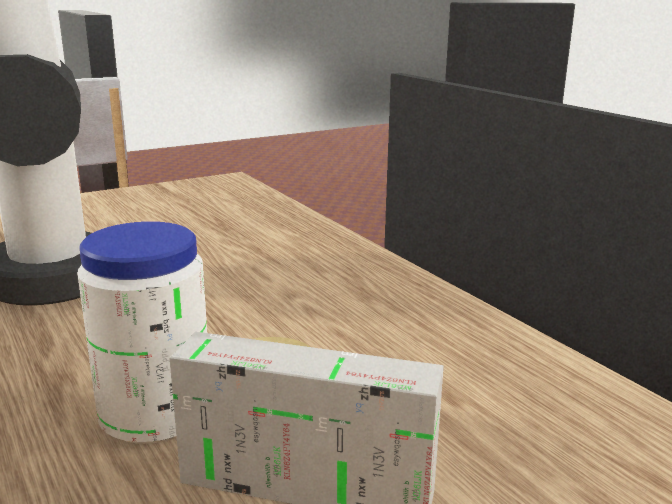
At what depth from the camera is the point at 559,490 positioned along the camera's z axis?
443 mm

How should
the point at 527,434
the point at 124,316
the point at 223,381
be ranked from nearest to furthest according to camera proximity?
the point at 223,381, the point at 124,316, the point at 527,434

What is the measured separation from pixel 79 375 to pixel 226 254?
283 millimetres

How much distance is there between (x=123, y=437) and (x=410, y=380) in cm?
21.6

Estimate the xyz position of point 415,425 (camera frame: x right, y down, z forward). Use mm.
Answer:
(45, 97, 387)

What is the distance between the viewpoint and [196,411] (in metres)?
0.424

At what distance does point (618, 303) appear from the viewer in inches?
37.16

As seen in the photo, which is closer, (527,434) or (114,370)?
(114,370)

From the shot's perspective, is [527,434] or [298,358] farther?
[527,434]

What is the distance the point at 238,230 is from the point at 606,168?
0.498m

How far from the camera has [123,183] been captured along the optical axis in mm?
2197

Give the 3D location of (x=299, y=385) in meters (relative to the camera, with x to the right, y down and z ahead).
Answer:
(-0.021, 0.077, 0.398)

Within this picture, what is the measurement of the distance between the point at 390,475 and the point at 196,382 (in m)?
0.127

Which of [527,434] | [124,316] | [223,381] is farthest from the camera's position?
[527,434]

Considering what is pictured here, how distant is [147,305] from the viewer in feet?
1.457

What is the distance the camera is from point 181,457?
1.445 feet

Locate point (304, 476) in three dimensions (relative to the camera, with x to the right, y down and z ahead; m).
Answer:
(-0.019, 0.136, 0.420)

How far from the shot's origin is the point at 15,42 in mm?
627

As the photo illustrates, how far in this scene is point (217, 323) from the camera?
0.658m

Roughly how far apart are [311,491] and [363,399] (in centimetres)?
7.8

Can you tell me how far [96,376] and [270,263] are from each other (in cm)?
34.3

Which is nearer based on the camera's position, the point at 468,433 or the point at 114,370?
the point at 114,370

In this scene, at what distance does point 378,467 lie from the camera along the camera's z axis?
0.404 meters
